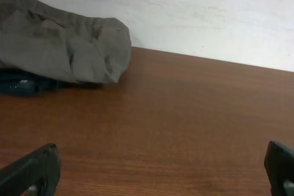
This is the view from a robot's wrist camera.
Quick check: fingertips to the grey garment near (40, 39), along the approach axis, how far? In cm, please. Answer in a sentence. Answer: Ignoring sideways offset, the grey garment near (40, 39) is ahead of the fingertips along the approach axis by 28.7 cm.
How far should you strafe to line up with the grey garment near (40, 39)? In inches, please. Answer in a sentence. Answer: Laterally, the grey garment near (40, 39) lies away from the gripper tips by 8.5 in to the left.
